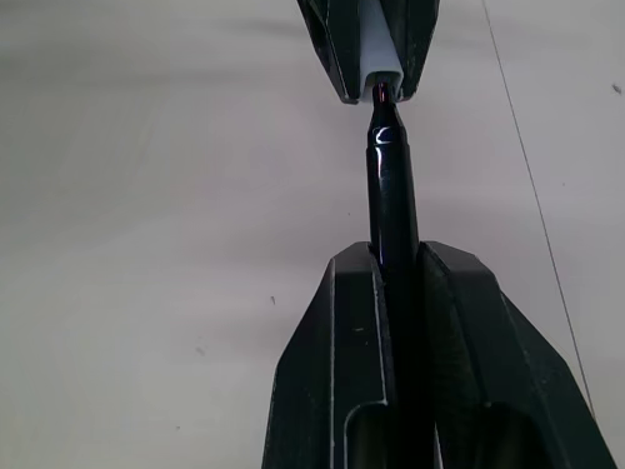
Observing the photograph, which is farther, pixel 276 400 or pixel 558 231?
pixel 558 231

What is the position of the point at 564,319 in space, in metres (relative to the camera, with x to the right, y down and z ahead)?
(0.136, 0.046, 0.262)

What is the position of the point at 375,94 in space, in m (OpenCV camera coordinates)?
(0.014, -0.032, 0.112)

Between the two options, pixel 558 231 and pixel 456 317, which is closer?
pixel 456 317

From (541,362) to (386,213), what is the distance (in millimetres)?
41

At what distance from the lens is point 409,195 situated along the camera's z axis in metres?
0.10

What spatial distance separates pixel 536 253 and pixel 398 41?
204 millimetres

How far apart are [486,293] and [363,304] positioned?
0.059 feet

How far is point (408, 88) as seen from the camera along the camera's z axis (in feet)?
0.38

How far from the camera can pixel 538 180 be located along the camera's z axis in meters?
0.30

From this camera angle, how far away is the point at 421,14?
11.0cm

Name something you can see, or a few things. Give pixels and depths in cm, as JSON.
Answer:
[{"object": "black marker", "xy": [389, 193], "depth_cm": 9.6}]

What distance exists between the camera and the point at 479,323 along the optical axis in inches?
2.59

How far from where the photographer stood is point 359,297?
0.07 m

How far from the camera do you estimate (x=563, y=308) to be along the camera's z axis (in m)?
0.27

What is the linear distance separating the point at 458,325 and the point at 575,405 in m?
0.02

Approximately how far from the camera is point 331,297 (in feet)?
0.24
